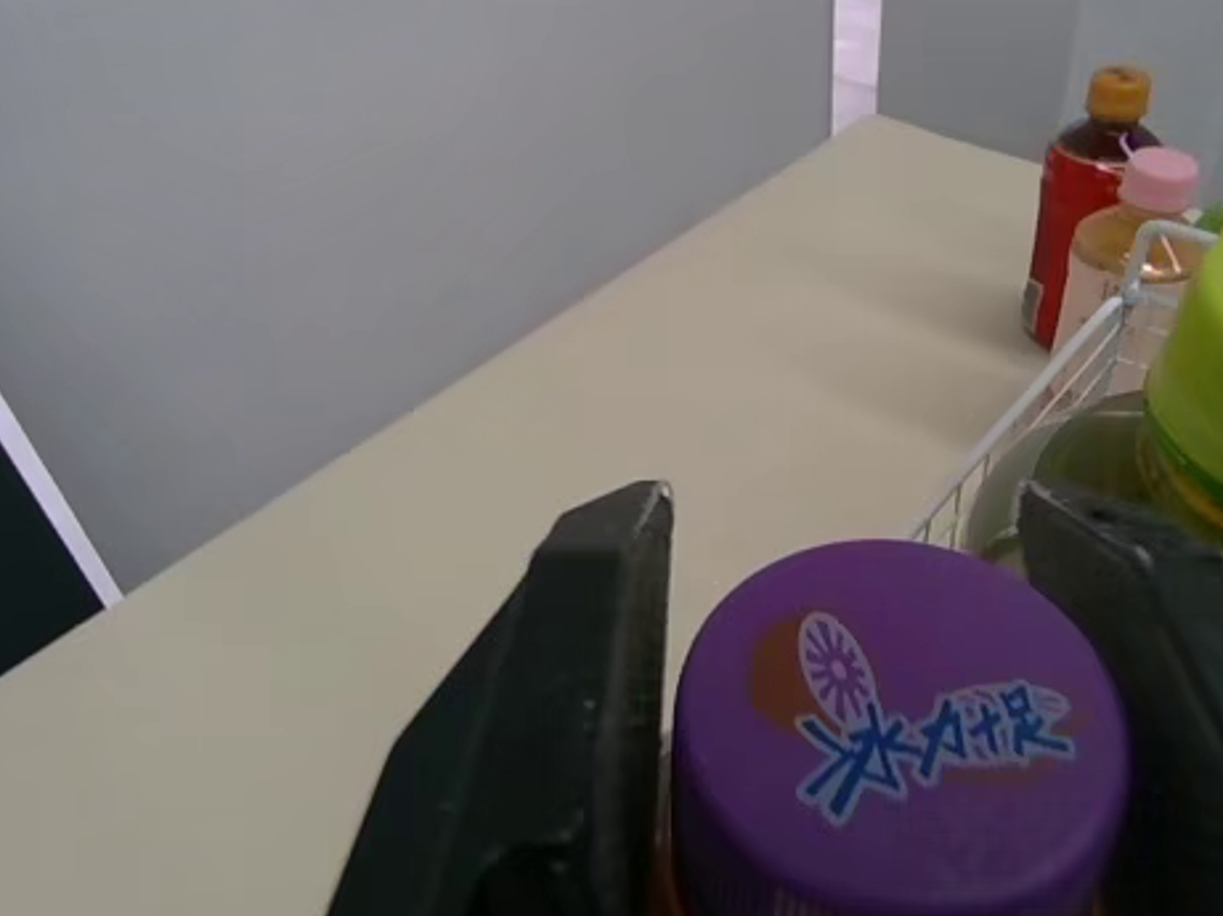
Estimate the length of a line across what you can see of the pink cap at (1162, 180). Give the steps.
Real size ≈ 2.9 cm
Edges: (1125, 173), (1196, 187)
Size in pixels = √((1196 − 1125)² + (187 − 173)²) = 72 px
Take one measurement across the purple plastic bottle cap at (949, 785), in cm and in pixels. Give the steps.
Real size ≈ 2.9 cm
Edges: (675, 785), (1126, 785)
Size in pixels = 1126 − 675 = 451 px
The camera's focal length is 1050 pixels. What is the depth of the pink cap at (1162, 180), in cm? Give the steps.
Distance from the camera = focal length × real size ÷ size in pixels = 1050 × 2.9 ÷ 72 = 42.3 cm
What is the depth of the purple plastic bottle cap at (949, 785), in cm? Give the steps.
Distance from the camera = focal length × real size ÷ size in pixels = 1050 × 2.9 ÷ 451 = 6.8 cm
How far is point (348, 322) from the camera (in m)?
0.677
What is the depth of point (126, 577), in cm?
62.4
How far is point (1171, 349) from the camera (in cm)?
9.8
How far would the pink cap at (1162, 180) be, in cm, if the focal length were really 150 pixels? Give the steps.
Distance from the camera = focal length × real size ÷ size in pixels = 150 × 2.9 ÷ 72 = 6.0 cm
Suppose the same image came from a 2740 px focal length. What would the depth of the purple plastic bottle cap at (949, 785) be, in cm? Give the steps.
Distance from the camera = focal length × real size ÷ size in pixels = 2740 × 2.9 ÷ 451 = 17.6 cm
